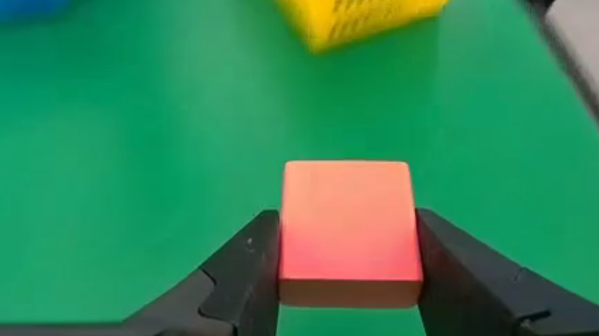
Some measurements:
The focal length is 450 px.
Q1. I want to know how far the spot at pixel (170,72) is from the camera.
Options: 244 mm | 501 mm
A1. 244 mm

Q2. What's the distance from my viewpoint to the spot at pixel (64,105)?
Options: 36 mm | 124 mm | 230 mm | 66 mm
A2. 230 mm

Q3. Tell me if the spot at pixel (386,151) is farther away than the spot at pixel (533,57).
Options: No | Yes
A3. No

